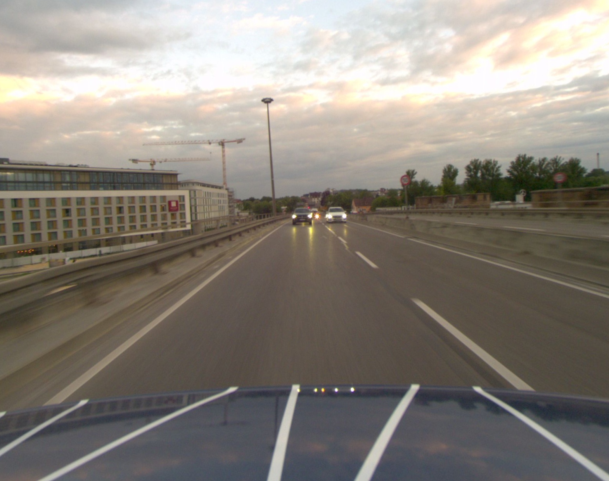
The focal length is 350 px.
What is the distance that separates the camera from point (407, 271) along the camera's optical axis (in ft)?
28.8

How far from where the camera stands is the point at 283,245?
15.2m

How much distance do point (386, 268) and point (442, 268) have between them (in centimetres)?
140

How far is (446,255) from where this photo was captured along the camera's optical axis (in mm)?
11275

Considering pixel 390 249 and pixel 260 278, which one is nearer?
pixel 260 278

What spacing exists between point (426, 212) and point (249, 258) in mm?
38159

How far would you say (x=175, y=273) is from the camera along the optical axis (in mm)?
8391

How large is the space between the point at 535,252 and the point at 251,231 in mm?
14746

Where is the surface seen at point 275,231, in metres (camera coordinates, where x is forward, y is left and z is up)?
(24.10, 1.95, 0.63)

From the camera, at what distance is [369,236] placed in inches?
730

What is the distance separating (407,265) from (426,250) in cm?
327

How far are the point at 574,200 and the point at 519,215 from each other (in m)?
3.27

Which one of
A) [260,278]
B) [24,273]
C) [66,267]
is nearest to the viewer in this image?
[260,278]

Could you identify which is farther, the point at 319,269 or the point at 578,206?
the point at 578,206

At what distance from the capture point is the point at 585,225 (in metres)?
18.6

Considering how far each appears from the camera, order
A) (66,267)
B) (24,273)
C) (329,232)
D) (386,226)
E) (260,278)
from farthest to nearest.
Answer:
1. (66,267)
2. (24,273)
3. (386,226)
4. (329,232)
5. (260,278)

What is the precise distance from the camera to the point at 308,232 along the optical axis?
22381 mm

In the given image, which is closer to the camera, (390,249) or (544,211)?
(390,249)

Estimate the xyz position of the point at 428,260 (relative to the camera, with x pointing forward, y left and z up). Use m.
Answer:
(10.43, -3.61, -0.54)

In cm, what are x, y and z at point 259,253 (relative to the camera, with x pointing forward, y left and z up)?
(1277, 161, -46)

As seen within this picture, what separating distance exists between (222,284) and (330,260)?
3.86 metres

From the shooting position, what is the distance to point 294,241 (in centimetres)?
1657

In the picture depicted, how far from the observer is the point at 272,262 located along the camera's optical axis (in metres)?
10.8
